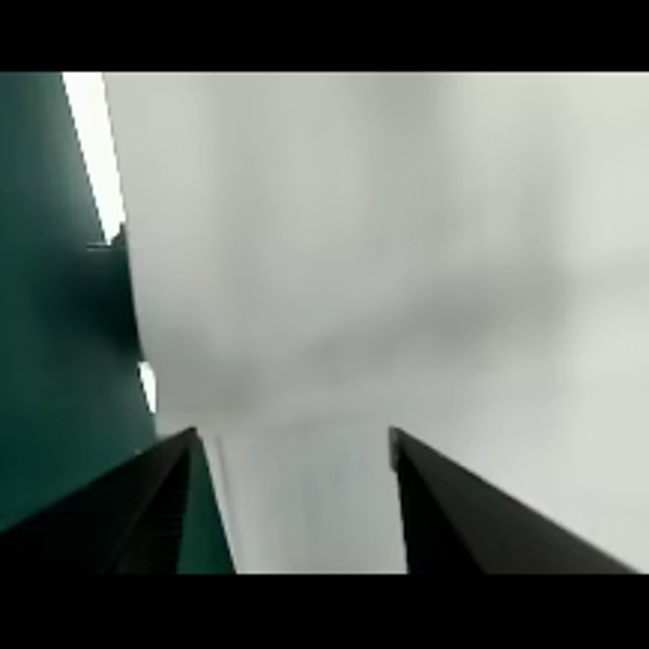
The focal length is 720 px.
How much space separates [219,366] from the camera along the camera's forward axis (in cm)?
19.2

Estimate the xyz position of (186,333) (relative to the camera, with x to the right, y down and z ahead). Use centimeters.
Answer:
(-3.6, 0.2, 18.8)

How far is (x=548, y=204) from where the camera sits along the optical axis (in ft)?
0.629

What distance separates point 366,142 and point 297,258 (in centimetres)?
3.4

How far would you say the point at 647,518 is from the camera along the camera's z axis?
0.753 feet

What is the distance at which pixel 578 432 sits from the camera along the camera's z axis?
8.49 inches

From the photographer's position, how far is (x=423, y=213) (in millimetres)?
188

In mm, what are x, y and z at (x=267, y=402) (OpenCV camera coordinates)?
(-16, 22, 198)

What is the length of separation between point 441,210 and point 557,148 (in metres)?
0.034

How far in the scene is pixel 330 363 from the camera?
0.197 m

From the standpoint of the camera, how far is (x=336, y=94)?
17.5cm

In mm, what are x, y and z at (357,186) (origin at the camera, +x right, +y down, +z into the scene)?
(8, -35, 183)

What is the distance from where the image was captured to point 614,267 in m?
0.200

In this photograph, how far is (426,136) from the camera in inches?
7.14

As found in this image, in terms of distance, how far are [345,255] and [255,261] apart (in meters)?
0.023

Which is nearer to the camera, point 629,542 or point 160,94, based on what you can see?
point 160,94

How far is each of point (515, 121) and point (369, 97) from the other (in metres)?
0.038

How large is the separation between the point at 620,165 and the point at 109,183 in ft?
0.431

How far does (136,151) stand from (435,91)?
0.074 meters
